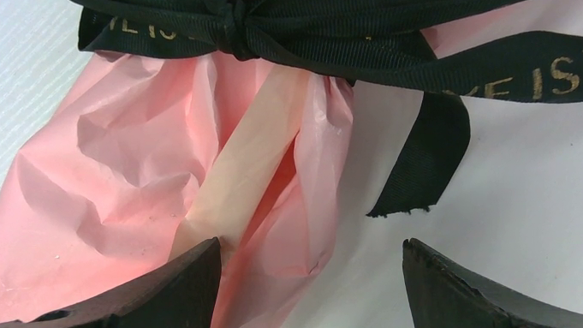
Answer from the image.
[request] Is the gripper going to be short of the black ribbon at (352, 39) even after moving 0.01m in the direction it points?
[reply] Yes.
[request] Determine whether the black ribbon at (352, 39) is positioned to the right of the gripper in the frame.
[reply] Yes.
